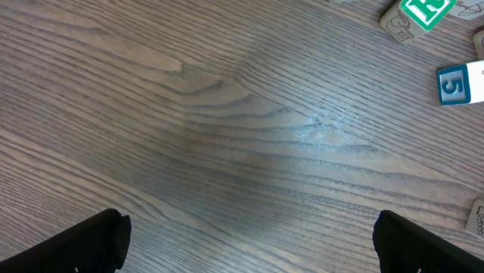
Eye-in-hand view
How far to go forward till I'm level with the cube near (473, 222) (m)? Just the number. 0.085
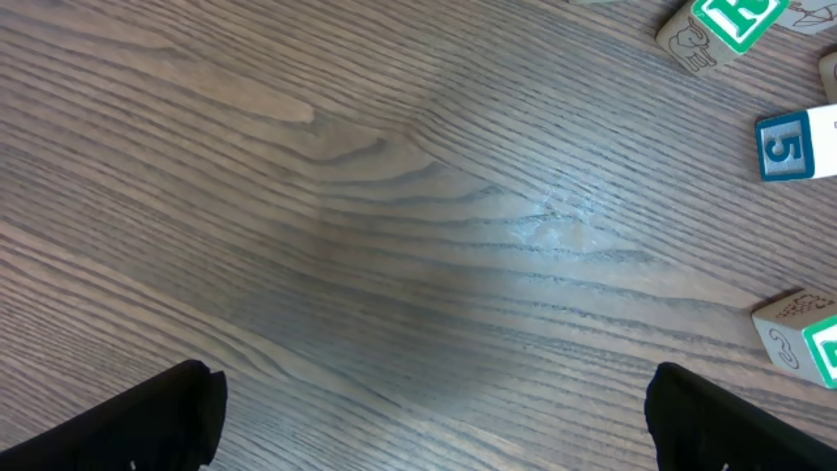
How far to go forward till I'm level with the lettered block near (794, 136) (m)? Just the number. 0.114
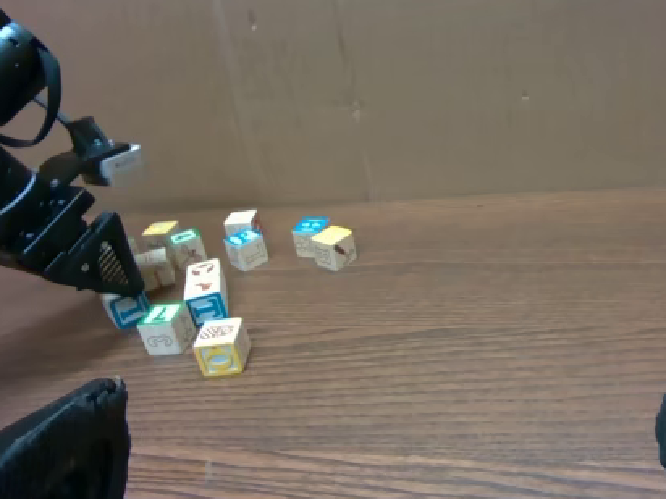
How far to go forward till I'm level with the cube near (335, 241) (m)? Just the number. 0.374
